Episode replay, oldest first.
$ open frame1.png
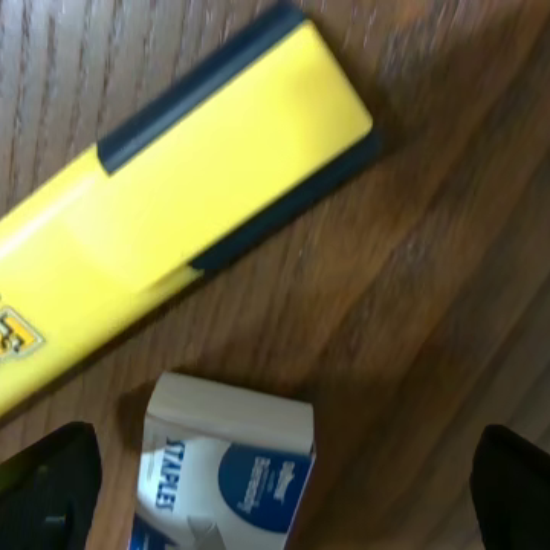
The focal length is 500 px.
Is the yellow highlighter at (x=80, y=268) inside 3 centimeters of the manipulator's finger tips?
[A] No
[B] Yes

[A]

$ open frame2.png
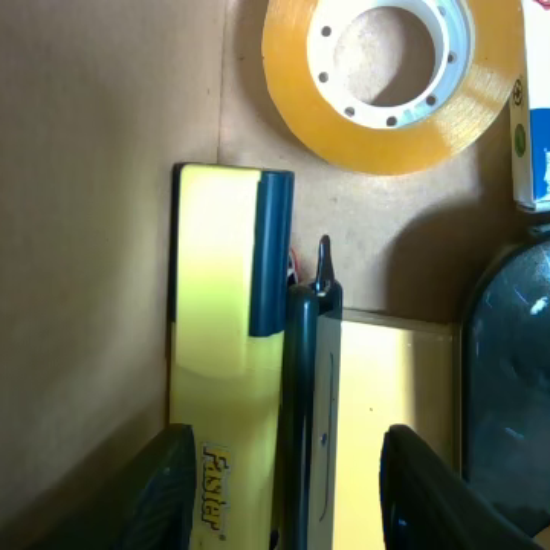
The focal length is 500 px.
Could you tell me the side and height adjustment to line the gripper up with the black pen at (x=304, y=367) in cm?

Right by 0.6 centimeters / up by 0.5 centimeters.

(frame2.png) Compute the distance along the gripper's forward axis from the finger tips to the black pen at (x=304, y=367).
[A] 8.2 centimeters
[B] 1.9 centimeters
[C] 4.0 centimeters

[B]

